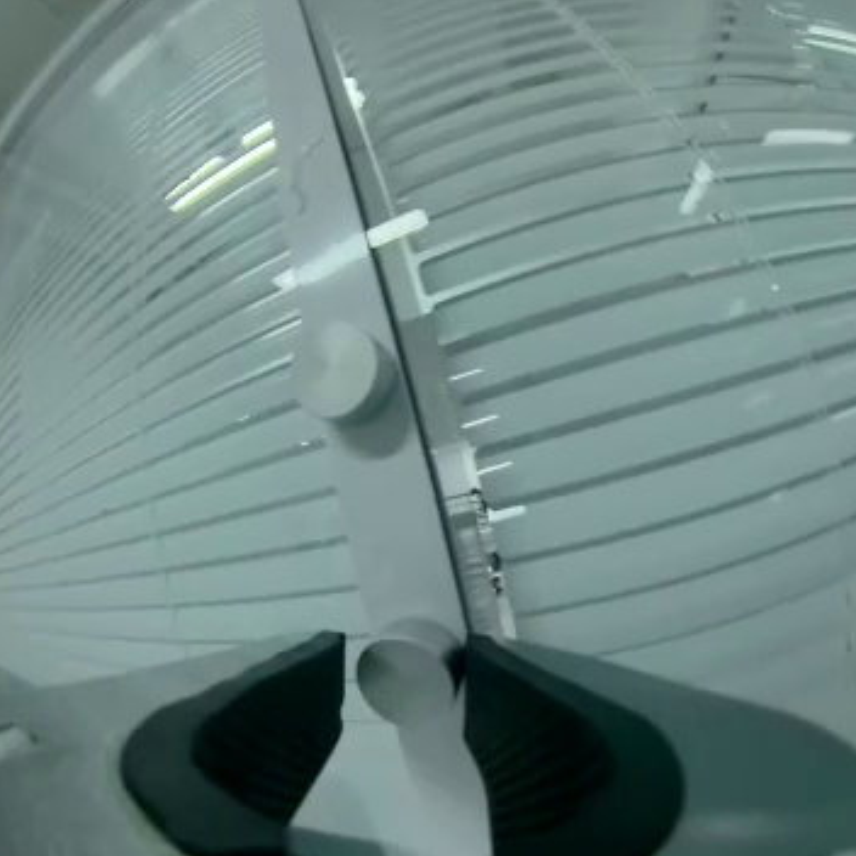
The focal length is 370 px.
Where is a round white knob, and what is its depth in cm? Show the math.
Pixel: (341, 373)
Edge pixels: (319, 417), (362, 332)
Apparent size = √((362 - 319)² + (417 - 332)²) = 95 px
True size ≈ 3.1 cm
Distance from the camera = focal length × true size / apparent size = 370 × 3.1 / 95 = 12.1 cm
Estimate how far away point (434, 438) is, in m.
0.148
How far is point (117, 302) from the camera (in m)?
0.233
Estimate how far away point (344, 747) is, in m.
0.151
